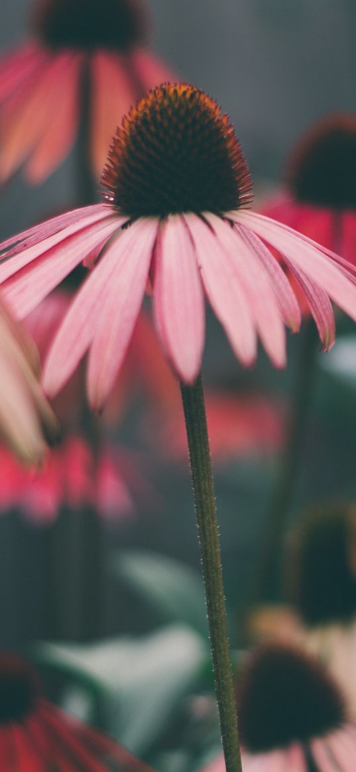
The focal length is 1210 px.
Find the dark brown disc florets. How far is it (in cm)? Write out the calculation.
Location: (176, 158)
Edges: (109, 151), (246, 162)
Size in the image = sqrt((246 - 109)^2 + (162 - 151)^2) = 137 px
Actual size ≈ 3.2 cm
Distance from the camera = focal length * actual size / size in the image = 1210 * 3.2 / 137 = 28.3 cm
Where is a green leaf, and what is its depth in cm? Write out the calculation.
Location: (135, 678)
Edges: (38, 661), (195, 682)
Size in the image = sqrt((195 - 38)^2 + (682 - 661)^2) = 158 px
Actual size ≈ 5.4 cm
Distance from the camera = focal length * actual size / size in the image = 1210 * 5.4 / 158 = 41.4 cm
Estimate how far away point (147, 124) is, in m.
0.295
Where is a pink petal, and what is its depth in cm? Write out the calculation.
Location: (120, 307)
Edges: (93, 408), (141, 220)
Size in the image = sqrt((141 - 93)^2 + (408 - 220)^2) = 194 px
Actual size ≈ 3.8 cm
Distance from the camera = focal length * actual size / size in the image = 1210 * 3.8 / 194 = 23.7 cm
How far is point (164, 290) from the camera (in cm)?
23.5
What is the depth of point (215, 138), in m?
0.289
